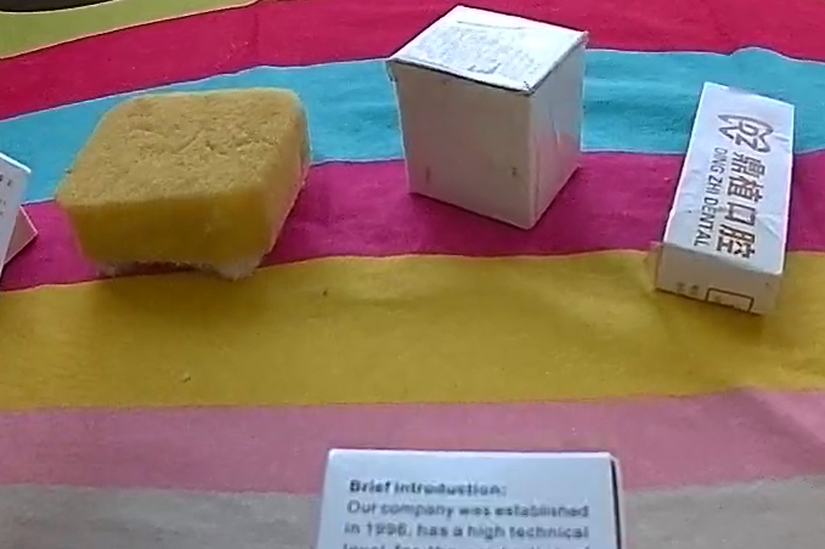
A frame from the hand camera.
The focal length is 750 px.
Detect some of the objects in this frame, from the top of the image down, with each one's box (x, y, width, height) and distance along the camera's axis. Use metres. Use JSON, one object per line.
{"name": "white toothpaste box", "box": [654, 84, 139, 229], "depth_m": 0.168}
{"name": "yellow sponge", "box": [56, 89, 253, 189], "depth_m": 0.173}

